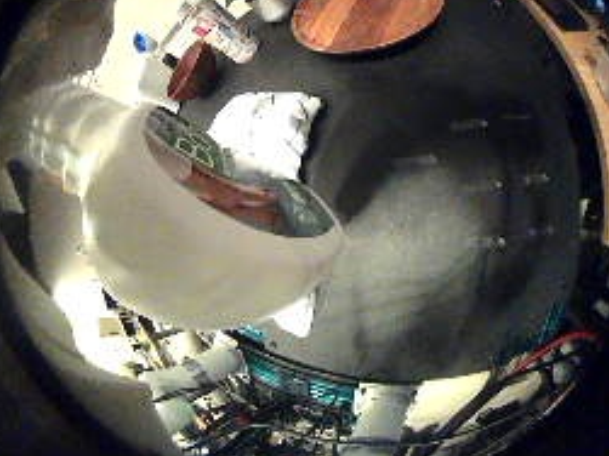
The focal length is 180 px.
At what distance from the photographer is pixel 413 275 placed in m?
0.197

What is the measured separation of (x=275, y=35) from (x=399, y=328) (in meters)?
0.578

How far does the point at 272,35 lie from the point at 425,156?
0.412m

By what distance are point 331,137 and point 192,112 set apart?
0.455 metres

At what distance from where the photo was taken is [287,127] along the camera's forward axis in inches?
7.98

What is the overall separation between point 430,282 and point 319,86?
1.023ft

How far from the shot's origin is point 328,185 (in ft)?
0.769

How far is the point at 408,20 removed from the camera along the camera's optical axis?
104mm

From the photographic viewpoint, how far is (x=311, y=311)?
10.45 inches

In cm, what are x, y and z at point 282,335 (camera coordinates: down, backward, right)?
(19.2, -31.2, -4.0)

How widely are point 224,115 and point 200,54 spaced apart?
0.202m

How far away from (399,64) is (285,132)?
18.7cm

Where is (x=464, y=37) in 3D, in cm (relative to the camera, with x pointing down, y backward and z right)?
(-24.2, -9.3, 22.6)

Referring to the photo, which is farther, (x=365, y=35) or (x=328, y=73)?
(x=328, y=73)

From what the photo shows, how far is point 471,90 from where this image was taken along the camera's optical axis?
119 mm

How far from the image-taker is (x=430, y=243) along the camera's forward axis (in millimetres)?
182

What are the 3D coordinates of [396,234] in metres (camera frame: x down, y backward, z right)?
(0.011, -0.200, 0.106)

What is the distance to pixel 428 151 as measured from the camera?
0.166 meters

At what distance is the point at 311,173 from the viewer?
0.245 meters

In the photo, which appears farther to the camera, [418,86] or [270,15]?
[270,15]
